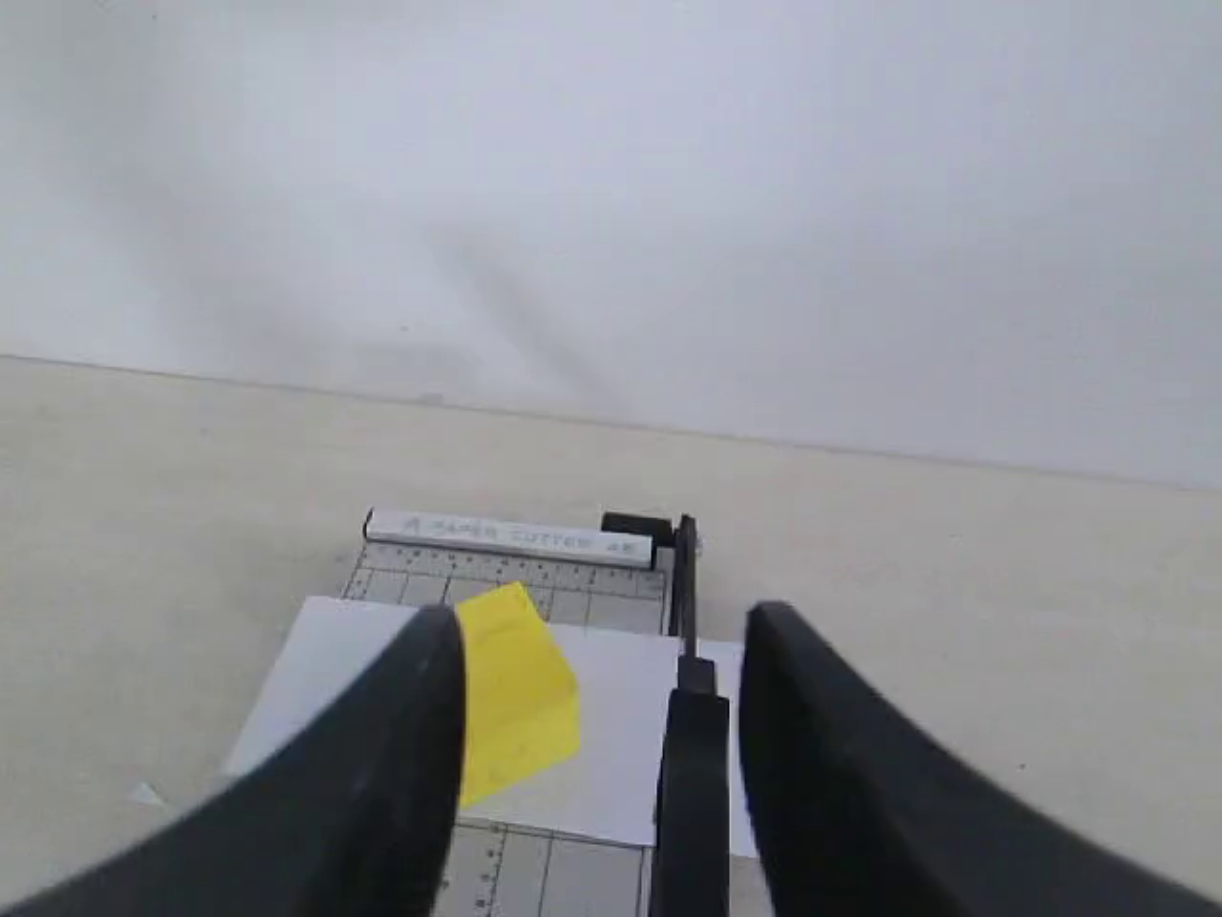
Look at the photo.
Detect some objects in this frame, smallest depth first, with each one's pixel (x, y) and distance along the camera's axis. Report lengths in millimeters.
1. yellow block: [524, 713]; 390 mm
2. white paper sheet: [606, 791]; 424 mm

